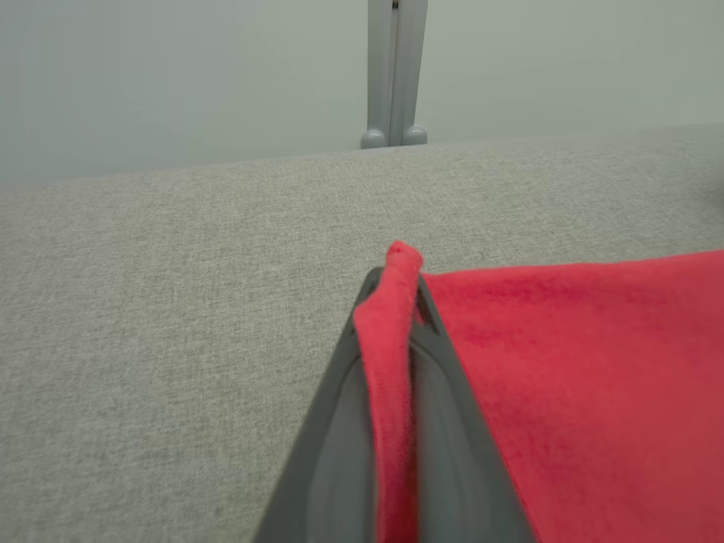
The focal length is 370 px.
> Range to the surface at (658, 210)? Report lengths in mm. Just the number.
217
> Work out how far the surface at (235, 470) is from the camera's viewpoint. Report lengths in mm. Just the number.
121
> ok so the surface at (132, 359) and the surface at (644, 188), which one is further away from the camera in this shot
surface at (644, 188)
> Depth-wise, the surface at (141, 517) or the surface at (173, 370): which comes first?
surface at (141, 517)
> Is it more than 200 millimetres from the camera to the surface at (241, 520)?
No.
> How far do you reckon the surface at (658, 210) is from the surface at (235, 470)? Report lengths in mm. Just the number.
267
